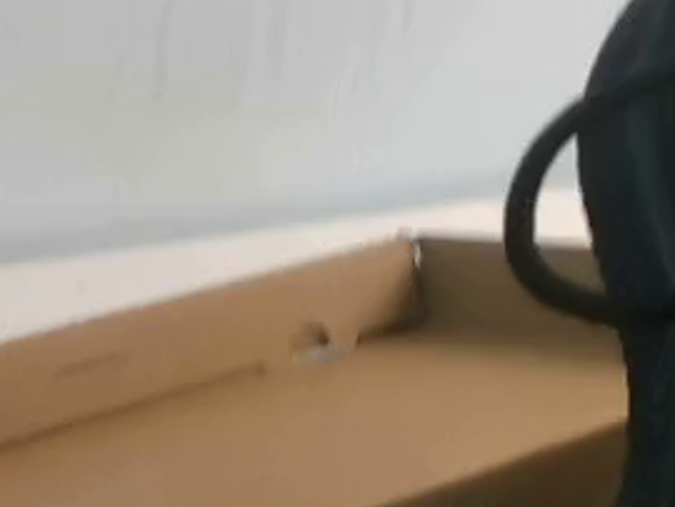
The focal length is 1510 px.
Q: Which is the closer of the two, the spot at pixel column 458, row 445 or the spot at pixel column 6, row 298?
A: spot at pixel column 458, row 445
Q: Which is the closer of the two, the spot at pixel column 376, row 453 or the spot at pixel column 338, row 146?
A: spot at pixel column 376, row 453
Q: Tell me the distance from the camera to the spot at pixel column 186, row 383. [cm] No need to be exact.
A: 66
